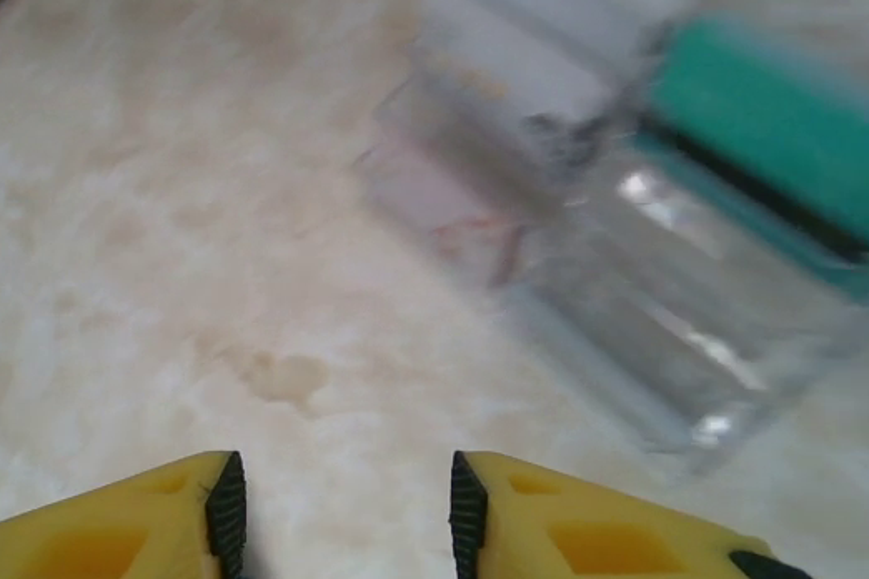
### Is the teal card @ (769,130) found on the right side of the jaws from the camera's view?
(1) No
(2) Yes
2

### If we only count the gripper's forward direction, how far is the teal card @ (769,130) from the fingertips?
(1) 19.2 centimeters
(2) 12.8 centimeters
2

